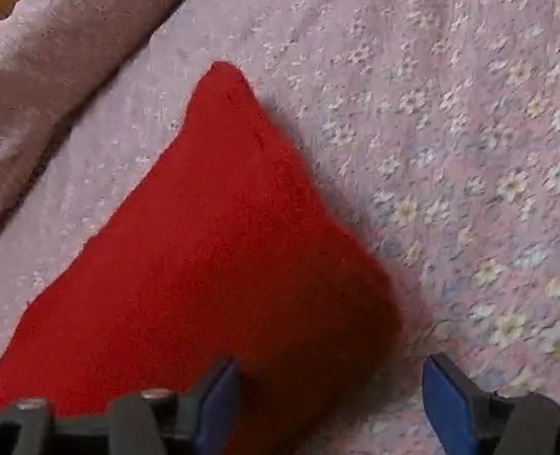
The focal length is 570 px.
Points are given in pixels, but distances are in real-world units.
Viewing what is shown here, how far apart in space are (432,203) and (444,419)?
4.12 inches

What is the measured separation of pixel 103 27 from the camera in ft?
2.056

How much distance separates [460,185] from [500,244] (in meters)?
0.031

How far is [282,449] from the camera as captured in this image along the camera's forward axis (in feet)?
0.597

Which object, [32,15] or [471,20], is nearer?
[471,20]

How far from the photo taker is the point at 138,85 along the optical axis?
0.563m

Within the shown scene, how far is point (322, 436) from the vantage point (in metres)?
0.176

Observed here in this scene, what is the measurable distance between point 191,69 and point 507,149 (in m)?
0.345

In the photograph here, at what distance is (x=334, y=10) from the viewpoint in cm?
34.1

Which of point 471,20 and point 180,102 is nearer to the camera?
point 471,20

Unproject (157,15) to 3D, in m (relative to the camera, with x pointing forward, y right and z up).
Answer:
(0.652, -0.151, 0.255)

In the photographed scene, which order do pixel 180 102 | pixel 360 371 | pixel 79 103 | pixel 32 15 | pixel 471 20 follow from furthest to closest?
pixel 79 103
pixel 32 15
pixel 180 102
pixel 471 20
pixel 360 371

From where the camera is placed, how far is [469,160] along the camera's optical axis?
195 millimetres

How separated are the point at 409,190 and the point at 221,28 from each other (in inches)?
13.14

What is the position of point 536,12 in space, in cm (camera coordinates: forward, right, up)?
(21.0, 10.5, 9.0)

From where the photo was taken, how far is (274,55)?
359 mm

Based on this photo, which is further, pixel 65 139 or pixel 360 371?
pixel 65 139

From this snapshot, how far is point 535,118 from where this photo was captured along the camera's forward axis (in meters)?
0.184

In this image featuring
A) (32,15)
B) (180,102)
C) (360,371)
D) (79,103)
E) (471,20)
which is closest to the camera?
(360,371)

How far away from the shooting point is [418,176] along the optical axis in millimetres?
210

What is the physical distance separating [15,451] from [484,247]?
0.475 feet

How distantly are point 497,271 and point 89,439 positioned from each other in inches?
4.96

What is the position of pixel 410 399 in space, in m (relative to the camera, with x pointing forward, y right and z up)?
(0.163, 0.038, -0.051)
